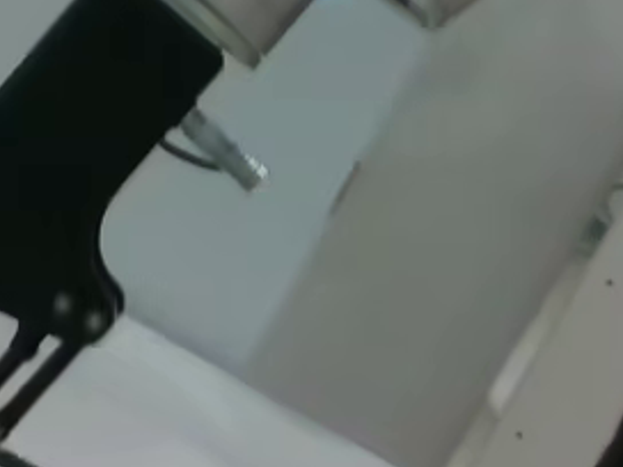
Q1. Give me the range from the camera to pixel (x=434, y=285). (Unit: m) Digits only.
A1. 1.855

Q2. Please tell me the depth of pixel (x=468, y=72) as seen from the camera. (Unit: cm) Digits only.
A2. 176.6

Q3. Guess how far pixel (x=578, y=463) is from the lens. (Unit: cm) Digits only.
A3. 189.1

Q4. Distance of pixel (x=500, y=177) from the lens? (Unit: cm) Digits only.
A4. 184.8

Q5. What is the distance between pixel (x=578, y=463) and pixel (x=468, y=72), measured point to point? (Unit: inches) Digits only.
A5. 21.4

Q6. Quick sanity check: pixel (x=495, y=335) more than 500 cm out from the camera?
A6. no

